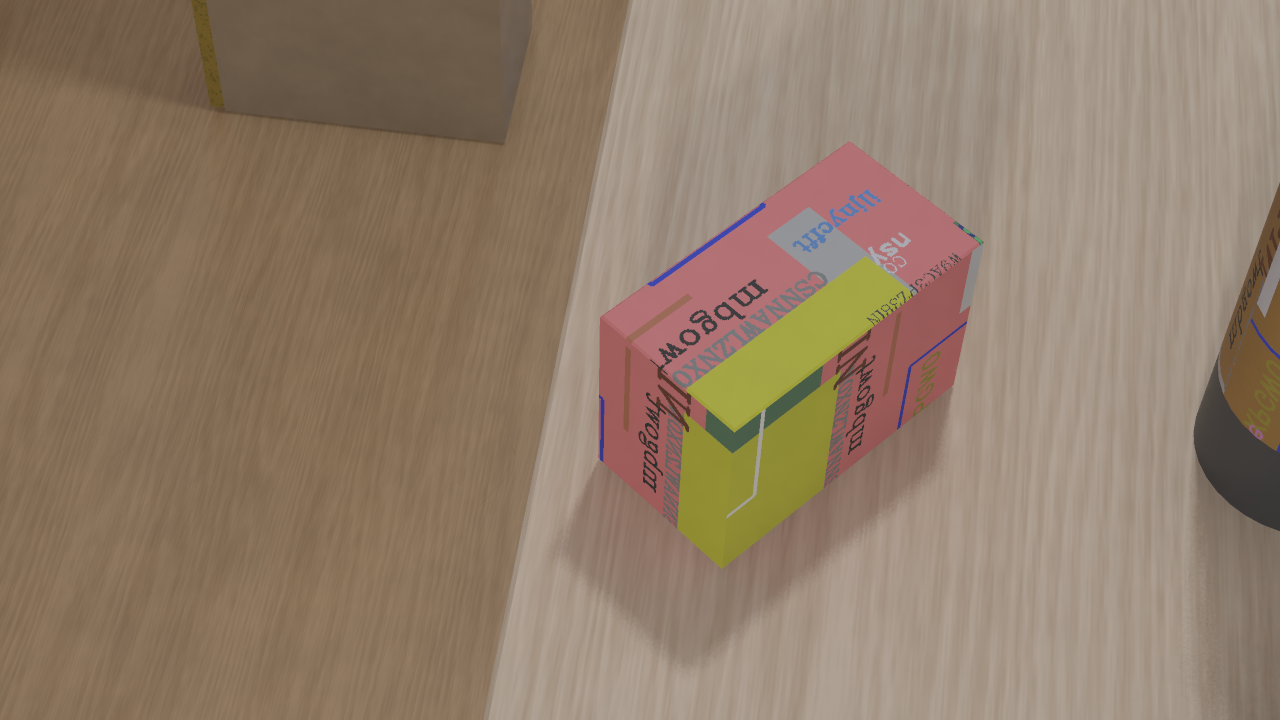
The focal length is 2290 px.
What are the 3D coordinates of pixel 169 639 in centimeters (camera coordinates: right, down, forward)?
(-37.0, 22.0, 180.1)

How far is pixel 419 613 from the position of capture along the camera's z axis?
1820 mm

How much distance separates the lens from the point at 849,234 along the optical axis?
0.768 m

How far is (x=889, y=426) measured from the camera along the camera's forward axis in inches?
31.92

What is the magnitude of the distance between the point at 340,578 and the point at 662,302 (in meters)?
1.135

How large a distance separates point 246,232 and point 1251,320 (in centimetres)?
142.8

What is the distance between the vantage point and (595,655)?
0.759m

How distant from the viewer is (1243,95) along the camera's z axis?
92.6 centimetres

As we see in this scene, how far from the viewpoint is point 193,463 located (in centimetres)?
190.5

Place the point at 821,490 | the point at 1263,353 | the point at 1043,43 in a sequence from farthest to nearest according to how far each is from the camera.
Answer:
1. the point at 1043,43
2. the point at 821,490
3. the point at 1263,353

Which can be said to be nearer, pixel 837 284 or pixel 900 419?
pixel 837 284

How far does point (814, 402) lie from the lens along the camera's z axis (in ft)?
2.457

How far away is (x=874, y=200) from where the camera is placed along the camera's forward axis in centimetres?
77.8

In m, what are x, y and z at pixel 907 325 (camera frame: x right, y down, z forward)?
(0.089, -0.012, 0.765)

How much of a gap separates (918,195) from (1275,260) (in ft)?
0.402

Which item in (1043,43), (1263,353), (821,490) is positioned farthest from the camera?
(1043,43)

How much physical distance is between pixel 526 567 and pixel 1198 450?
242 mm

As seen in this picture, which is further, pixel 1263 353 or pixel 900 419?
pixel 900 419

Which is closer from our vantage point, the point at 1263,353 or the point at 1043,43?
the point at 1263,353

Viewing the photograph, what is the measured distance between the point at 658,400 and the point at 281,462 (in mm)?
1203

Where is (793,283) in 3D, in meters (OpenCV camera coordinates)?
(0.051, -0.025, 0.755)

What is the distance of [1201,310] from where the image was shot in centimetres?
85.6

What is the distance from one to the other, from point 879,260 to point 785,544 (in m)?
0.105
